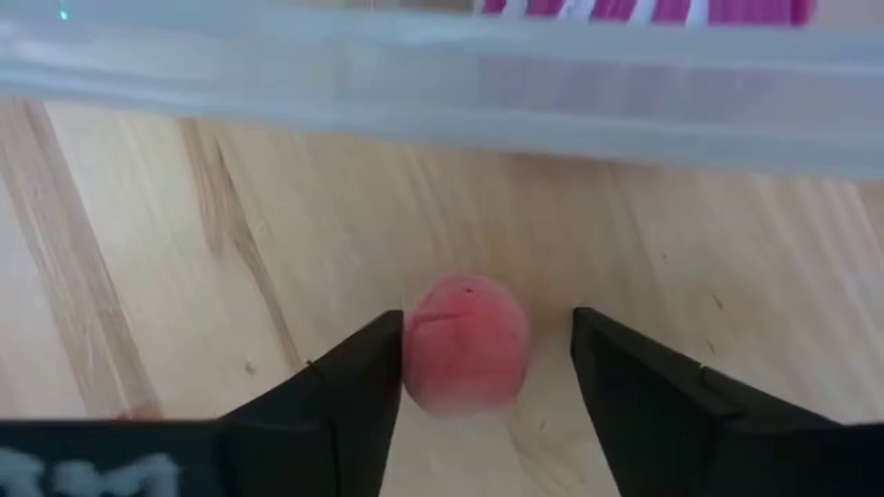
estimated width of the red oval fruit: 0.025 m.
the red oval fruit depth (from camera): 0.088 m.
